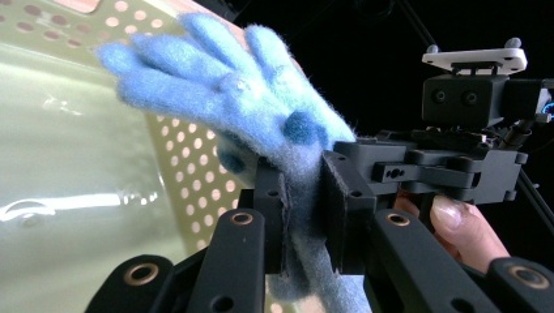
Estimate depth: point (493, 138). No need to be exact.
18 cm
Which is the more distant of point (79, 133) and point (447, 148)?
point (79, 133)
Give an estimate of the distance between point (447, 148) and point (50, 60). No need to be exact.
29 cm
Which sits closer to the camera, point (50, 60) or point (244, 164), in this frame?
point (244, 164)
